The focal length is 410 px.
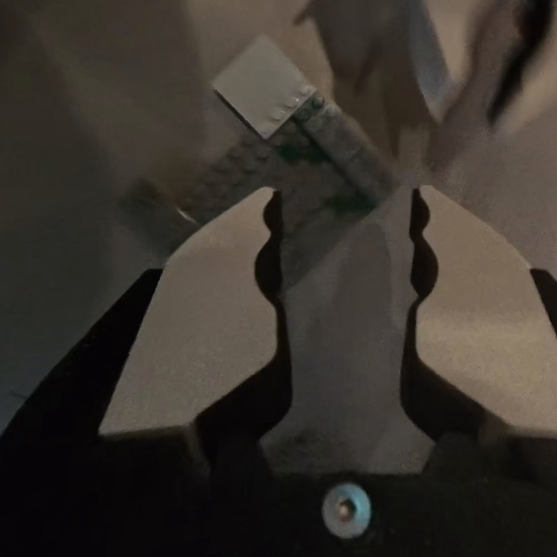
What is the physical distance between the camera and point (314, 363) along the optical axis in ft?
0.686

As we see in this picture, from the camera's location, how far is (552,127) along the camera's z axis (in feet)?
0.582

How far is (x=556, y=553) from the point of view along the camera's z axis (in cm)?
4.6

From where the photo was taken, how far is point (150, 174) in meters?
0.193

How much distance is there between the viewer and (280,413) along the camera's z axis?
0.082 meters

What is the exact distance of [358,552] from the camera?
0.050 meters

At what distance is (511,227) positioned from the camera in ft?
0.622

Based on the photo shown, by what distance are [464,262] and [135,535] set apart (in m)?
0.074

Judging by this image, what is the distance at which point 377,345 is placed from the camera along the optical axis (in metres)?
0.206

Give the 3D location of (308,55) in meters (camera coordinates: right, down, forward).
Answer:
(0.014, -0.103, 0.177)

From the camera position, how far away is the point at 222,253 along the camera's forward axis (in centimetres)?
10.1

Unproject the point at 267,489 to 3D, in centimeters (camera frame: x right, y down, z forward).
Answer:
(0.0, 2.5, 5.7)

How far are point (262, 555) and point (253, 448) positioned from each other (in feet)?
0.048

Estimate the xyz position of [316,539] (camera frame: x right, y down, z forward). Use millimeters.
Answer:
(5, 29, 52)
